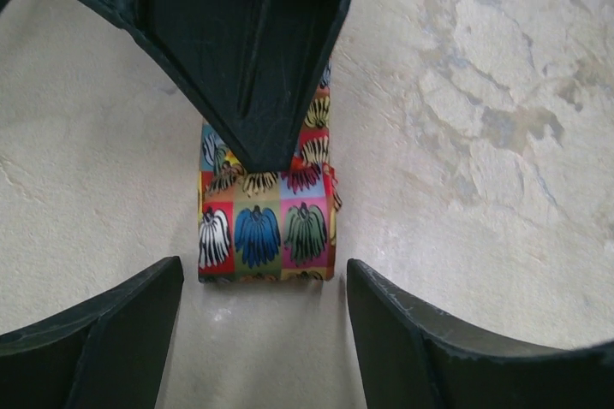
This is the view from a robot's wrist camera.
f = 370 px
The separation between the fingertips and the long multicoloured floral fabric necktie @ x=266, y=216 measures 3 centimetres.
